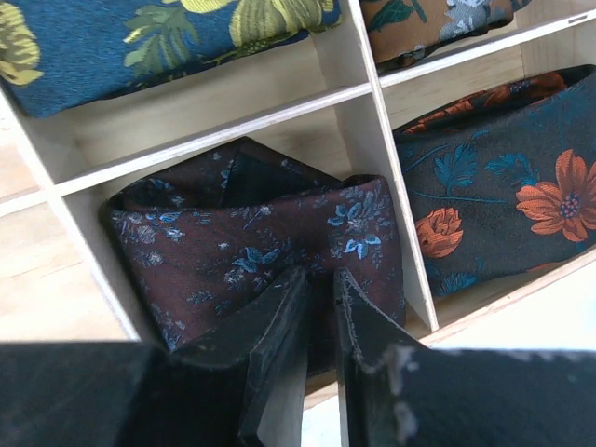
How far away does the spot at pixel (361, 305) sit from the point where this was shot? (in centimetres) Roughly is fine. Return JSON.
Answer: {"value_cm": 10}
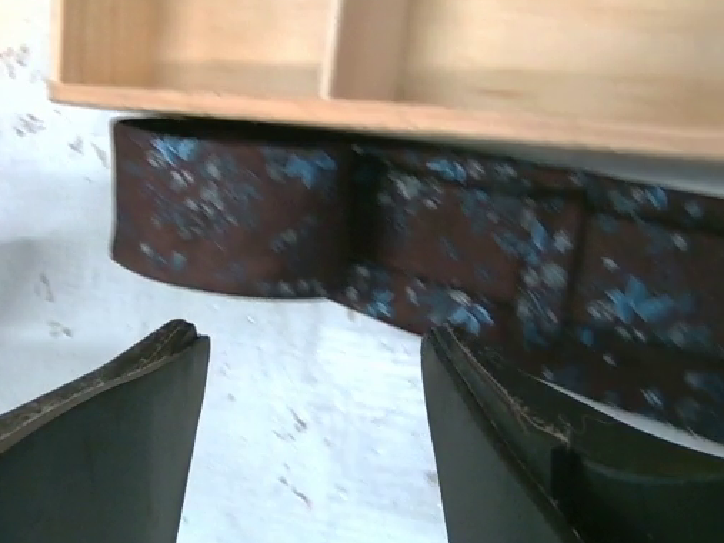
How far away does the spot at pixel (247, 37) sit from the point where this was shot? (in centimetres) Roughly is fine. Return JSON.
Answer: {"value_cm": 23}
